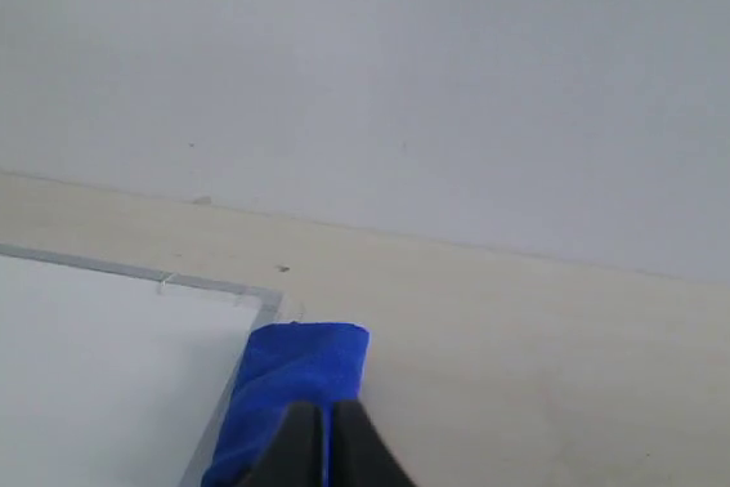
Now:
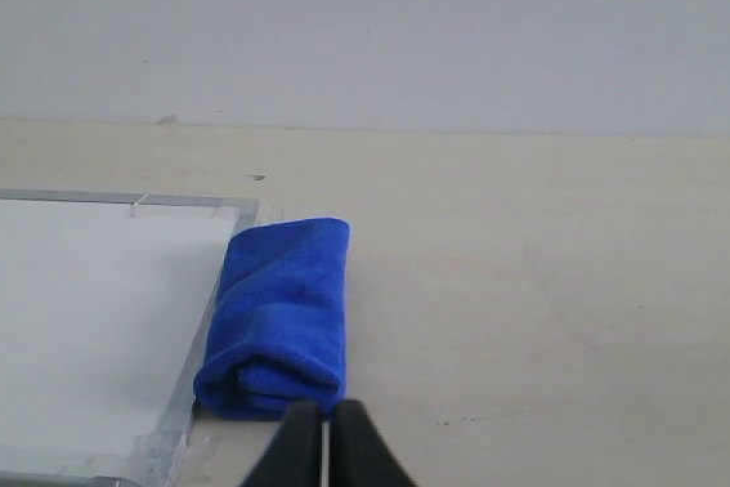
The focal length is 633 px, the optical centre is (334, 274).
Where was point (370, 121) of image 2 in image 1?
[395, 226]
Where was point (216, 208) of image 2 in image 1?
[240, 295]
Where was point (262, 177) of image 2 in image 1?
[286, 268]
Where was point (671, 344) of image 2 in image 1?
out of view
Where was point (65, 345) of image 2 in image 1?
[77, 422]
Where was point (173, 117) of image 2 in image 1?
[208, 200]
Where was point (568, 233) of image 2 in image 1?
[580, 364]
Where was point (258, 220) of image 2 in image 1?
[279, 313]
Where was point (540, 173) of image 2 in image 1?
[555, 298]
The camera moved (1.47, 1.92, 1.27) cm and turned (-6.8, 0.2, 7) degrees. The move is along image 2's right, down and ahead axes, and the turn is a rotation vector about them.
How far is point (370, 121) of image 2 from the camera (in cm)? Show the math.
In image 1: (395, 226)
Lens distortion: small
With the camera's turn undone = (395, 226) rotated by (6.8, -0.2, -7) degrees = (383, 142)
Disparity in y = 142 - 121 = 21 px
Pixels from centre = 142 - 274 = -132 px
Depth = (focal length * move down - pixels from centre * move ahead) / disparity = (633 * 1.92 - (-132) * 1.27) / 21 = (1215.36 - (-167.64)) / 21 = 1383 / 21 = 65.9 cm
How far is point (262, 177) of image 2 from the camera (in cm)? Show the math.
In image 1: (286, 268)
Lens distortion: small
With the camera's turn undone = (286, 268) rotated by (6.8, -0.2, -7) degrees = (278, 199)
Disparity in y = 199 - 177 = 22 px
Pixels from centre = 199 - 274 = -75 px
Depth = (focal length * move down - pixels from centre * move ahead) / disparity = (633 * 1.92 - (-75) * 1.27) / 22 = (1215.36 - (-95.25)) / 22 = 1310.61 / 22 = 59.6 cm
